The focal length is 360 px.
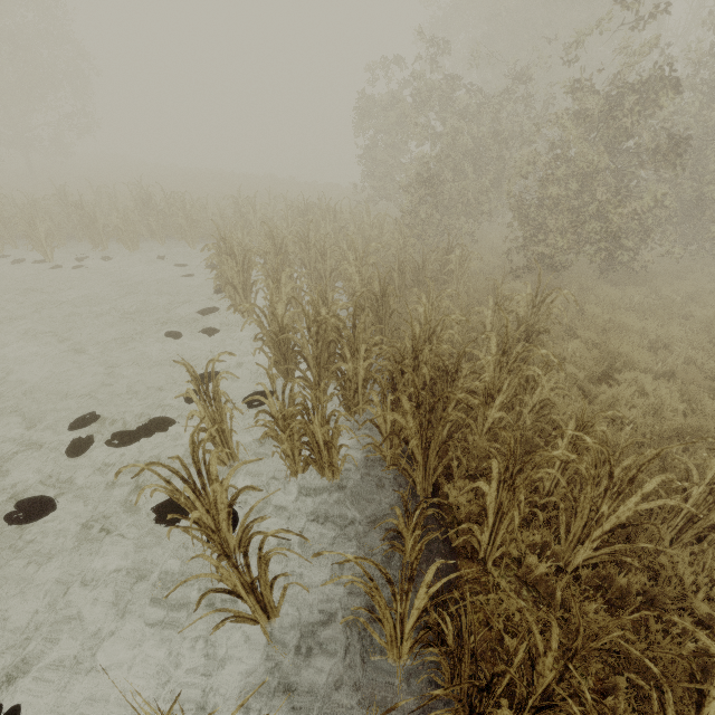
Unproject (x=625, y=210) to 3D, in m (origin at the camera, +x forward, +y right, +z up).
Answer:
(8.22, 6.15, 3.38)

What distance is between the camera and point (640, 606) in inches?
140

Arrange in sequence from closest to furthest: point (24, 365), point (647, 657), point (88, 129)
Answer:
1. point (647, 657)
2. point (24, 365)
3. point (88, 129)

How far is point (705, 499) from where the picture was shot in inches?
134

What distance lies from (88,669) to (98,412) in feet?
13.0

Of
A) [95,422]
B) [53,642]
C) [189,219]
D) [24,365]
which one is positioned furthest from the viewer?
[189,219]

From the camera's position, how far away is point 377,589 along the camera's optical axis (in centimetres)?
246

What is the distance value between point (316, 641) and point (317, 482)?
181 cm

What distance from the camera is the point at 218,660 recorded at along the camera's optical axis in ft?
10.9

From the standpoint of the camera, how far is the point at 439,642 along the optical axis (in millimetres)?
2885

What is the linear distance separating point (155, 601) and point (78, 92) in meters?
34.3

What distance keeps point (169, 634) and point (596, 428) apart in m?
4.86

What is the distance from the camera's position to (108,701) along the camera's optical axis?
3121 mm

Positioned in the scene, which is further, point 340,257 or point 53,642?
point 340,257

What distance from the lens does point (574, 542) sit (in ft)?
11.8

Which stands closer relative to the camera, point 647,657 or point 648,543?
point 647,657

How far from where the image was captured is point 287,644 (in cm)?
338

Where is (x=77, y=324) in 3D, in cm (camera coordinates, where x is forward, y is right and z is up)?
(864, -676, 80)

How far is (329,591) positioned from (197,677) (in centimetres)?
133

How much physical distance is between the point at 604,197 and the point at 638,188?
2401mm

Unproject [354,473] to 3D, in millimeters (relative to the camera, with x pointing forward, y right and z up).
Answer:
(4961, -39, -1605)

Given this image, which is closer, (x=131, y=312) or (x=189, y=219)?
(x=131, y=312)
